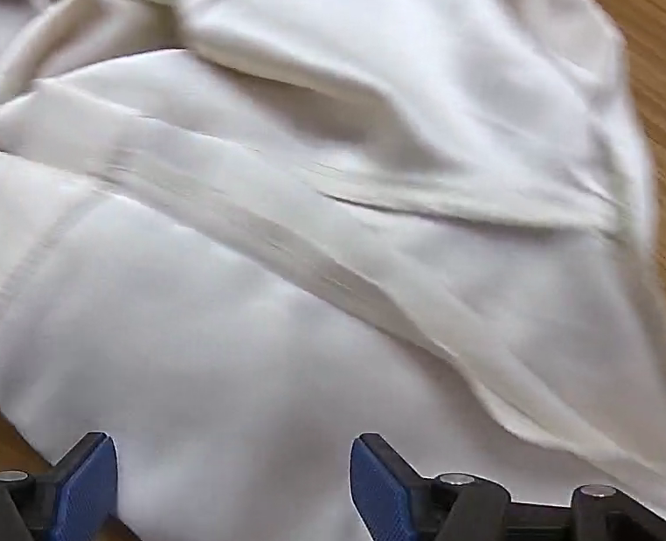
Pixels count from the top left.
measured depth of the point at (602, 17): 0.272 m
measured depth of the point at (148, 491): 0.158 m
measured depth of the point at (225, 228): 0.175 m
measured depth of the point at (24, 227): 0.162 m
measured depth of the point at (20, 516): 0.078 m
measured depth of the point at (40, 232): 0.164 m
